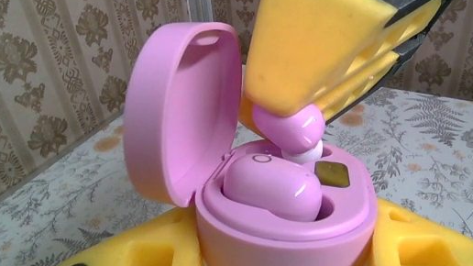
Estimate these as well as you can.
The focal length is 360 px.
Would pushing the lid to the left, as seen from the camera, move it toward the pink earbud at pixel (271, 183)?
[1] no [2] yes
[1]
From the camera's view, to catch the lid before it topples sideways into the pink earbud at pixel (271, 183), put the support on its left or right side?
[1] right [2] left
[1]
Viewing this photo on a small screen that starts at the top and scrolls down, which of the pink earbud at pixel (271, 183) or the lid comes into view first?
[1] the lid [2] the pink earbud
[1]
